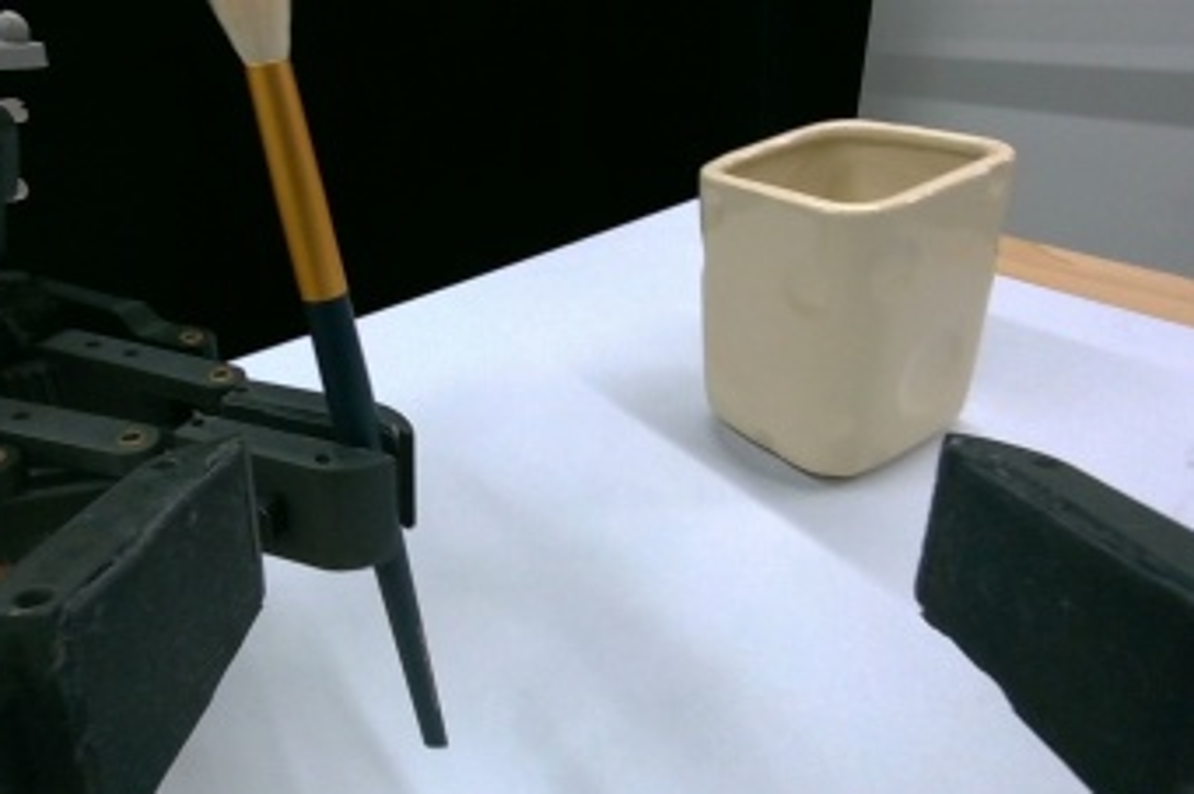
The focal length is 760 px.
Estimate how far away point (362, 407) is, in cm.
13.5
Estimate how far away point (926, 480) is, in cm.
27.7
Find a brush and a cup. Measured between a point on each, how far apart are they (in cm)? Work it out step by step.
Brush: at (274, 106), depth ≈ 11.7 cm
Cup: at (852, 208), depth ≈ 22.2 cm
Difference in the image plane ≈ 13.5 cm
Depth difference = 22.2 - 11.7 = 10.5 cm
Straight-line distance = √(difference in the image plane² + depth difference²) = √(13.5² + 10.5²) = 17.1 cm
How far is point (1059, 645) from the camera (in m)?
0.07
